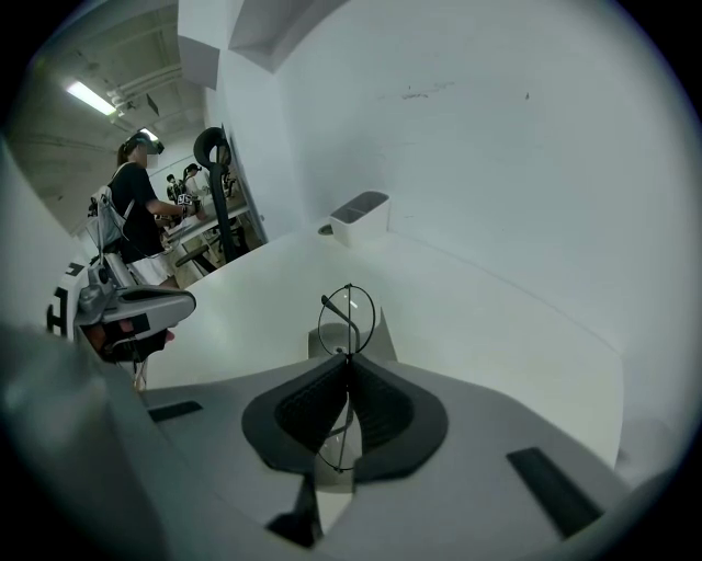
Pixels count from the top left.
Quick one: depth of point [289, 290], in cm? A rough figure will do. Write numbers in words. Twenty-seven centimetres.
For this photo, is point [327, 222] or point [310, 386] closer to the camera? Point [310, 386].
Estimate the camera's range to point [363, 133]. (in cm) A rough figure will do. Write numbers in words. Twenty-seven centimetres.
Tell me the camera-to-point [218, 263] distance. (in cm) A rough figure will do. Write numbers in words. One hundred ninety-three centimetres.
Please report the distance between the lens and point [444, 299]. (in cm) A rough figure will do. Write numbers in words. Twenty-two centimetres.
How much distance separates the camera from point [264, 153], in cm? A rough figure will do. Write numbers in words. Forty-nine centimetres.
